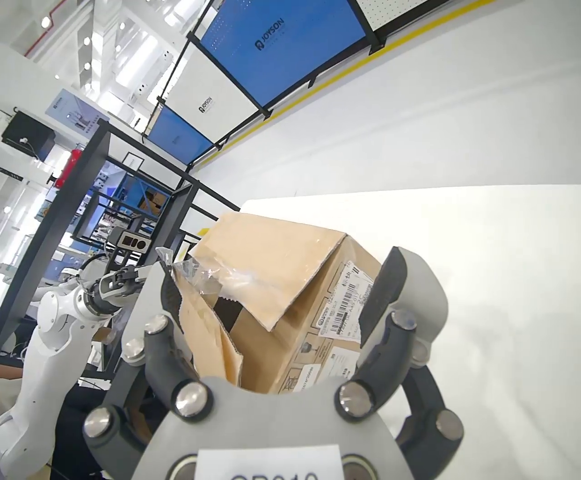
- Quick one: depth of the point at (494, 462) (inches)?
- I'd say 7.1 inches.
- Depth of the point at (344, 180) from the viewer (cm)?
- I'd estimate 135.7 centimeters.
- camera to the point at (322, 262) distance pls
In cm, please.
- Its depth is about 21.7 centimeters.
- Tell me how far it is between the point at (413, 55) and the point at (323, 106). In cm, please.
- Estimated: 77.0 centimeters.
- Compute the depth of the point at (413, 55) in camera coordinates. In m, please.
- Depth: 1.361 meters.
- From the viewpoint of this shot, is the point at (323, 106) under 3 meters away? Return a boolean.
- true
